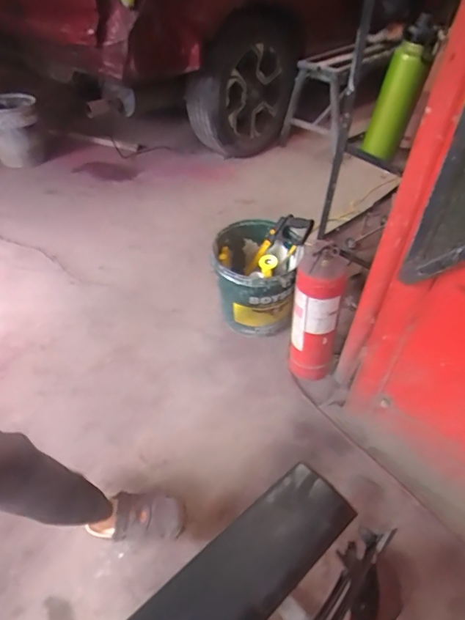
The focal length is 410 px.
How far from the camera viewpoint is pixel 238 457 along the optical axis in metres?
1.16

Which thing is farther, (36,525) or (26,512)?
(36,525)

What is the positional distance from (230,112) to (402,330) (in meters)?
1.65

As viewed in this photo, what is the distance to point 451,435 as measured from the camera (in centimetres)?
98.8

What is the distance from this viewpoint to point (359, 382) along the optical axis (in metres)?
1.12

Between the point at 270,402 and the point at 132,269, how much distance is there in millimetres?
807

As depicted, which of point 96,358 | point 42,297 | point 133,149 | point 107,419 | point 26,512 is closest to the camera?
point 26,512

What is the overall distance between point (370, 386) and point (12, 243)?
1.59 meters

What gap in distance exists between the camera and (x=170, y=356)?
4.535ft

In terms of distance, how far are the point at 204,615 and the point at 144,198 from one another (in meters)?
1.78

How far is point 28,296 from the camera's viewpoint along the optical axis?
1608 mm

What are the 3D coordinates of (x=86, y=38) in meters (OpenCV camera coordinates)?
(-0.632, -1.173, 1.789)

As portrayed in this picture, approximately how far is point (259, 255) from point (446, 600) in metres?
1.08

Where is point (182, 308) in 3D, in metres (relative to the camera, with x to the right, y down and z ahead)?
(-0.181, -0.007, 1.518)

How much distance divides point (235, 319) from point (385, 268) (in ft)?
1.79

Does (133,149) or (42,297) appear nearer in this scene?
(42,297)

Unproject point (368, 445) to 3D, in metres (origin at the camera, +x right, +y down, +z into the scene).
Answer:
(0.382, 0.382, 1.164)

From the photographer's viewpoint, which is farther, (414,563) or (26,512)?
(414,563)

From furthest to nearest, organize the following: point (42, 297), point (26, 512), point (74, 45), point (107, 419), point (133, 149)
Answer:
1. point (133, 149)
2. point (74, 45)
3. point (42, 297)
4. point (107, 419)
5. point (26, 512)

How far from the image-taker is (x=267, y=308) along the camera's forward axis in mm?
1333

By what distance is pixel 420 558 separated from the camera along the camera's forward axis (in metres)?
0.99

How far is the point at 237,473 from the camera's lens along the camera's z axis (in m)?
1.13

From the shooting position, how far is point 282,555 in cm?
64.6
